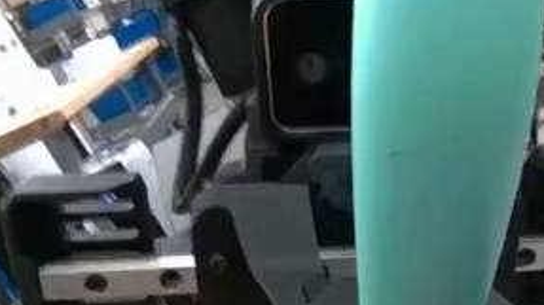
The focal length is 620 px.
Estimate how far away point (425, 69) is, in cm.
6.0
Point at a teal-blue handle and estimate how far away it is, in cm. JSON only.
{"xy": [427, 143], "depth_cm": 6.5}
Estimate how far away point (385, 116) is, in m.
0.064
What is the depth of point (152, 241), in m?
0.174
